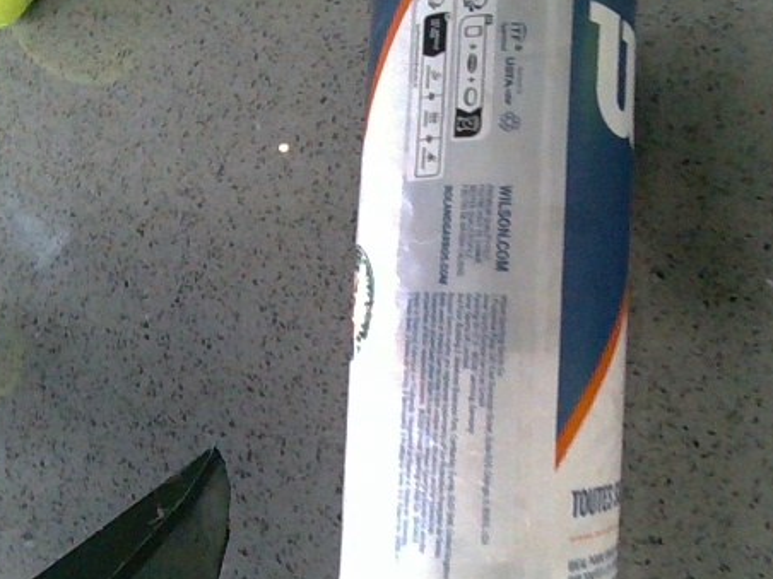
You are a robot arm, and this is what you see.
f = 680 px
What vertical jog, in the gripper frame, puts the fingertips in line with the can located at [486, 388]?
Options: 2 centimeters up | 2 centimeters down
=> 2 centimeters down
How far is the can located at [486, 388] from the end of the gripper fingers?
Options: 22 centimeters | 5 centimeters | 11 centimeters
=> 5 centimeters
